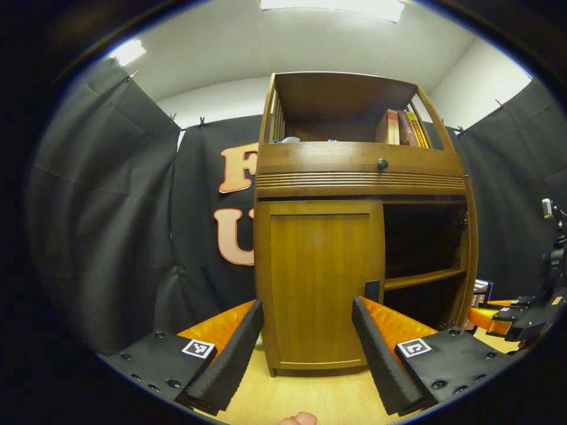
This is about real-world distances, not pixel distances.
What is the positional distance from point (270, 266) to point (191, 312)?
0.800 meters

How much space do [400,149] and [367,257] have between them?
0.308m

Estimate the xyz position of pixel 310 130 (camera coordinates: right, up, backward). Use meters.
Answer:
(0.121, 0.456, -0.841)

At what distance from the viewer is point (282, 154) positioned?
0.421 metres

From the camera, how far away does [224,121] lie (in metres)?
1.090

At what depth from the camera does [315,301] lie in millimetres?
357

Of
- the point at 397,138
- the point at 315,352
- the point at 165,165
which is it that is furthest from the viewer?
the point at 165,165

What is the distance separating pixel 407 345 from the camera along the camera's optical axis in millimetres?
56

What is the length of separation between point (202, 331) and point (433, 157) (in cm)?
57.4

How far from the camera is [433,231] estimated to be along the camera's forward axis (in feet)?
1.637

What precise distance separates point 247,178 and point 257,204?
0.589 metres

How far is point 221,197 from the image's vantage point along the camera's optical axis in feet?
3.158

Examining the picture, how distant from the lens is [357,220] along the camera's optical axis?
1.224ft

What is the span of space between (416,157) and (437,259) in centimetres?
39.5

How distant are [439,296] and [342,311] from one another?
0.392 meters

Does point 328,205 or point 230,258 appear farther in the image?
point 230,258

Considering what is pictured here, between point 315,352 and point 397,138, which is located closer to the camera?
point 315,352

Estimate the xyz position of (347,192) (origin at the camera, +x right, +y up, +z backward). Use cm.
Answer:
(13.3, 4.8, -37.7)

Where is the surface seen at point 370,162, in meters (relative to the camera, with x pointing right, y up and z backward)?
(0.195, 0.131, -0.383)

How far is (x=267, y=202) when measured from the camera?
40.0 centimetres

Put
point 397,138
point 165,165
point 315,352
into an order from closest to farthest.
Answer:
1. point 315,352
2. point 397,138
3. point 165,165

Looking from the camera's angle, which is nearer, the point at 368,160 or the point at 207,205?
the point at 368,160

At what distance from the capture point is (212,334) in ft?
0.283
